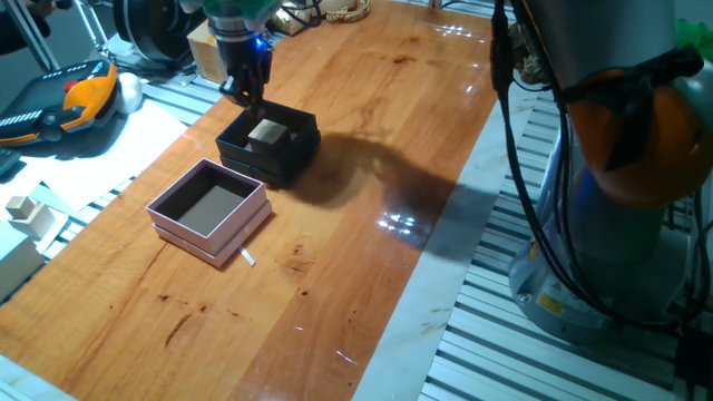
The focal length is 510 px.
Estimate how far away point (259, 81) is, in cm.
91.7
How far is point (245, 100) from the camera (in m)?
0.91
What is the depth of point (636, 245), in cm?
64.7
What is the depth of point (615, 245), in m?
0.65
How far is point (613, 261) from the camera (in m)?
0.65
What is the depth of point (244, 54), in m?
0.82
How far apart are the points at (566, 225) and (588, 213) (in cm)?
3.2
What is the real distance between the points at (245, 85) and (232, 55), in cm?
8.0
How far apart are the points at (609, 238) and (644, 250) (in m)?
0.04
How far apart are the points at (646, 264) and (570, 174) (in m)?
0.15
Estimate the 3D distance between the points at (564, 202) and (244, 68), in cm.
54.7
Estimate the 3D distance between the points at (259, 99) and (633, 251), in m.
0.66
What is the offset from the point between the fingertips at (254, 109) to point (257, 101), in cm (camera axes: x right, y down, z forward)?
0.6, -1.5, 0.3
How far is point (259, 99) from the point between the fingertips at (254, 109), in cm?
2.0
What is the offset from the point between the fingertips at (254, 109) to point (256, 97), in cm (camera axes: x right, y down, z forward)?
0.5, -2.2, -0.5
